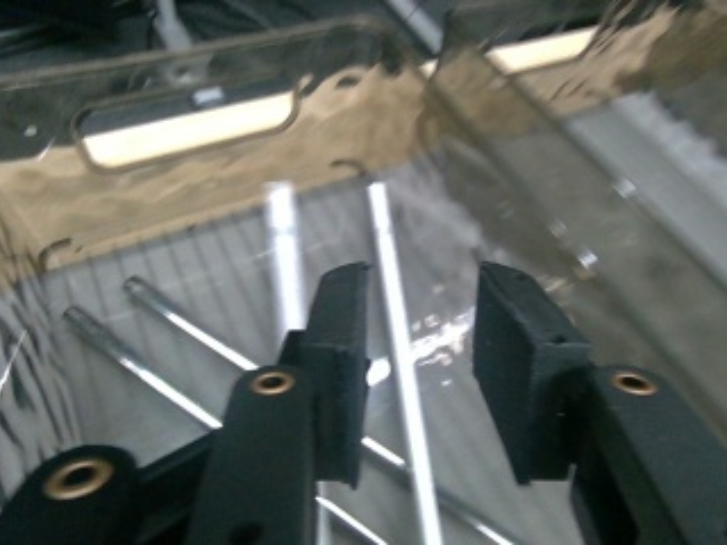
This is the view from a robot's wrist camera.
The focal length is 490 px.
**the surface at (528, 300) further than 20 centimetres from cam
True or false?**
False.

